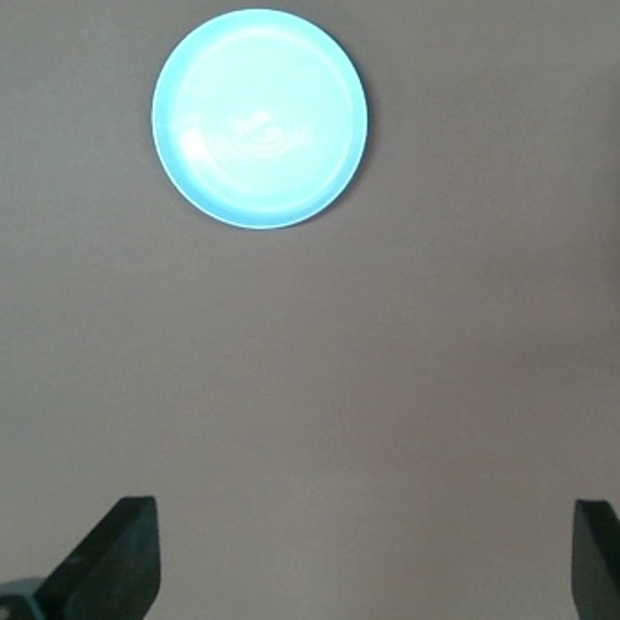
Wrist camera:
Operator: Locate the light blue plate and estimate the distance from the camera (m).
Robot: (x=260, y=119), 0.616 metres
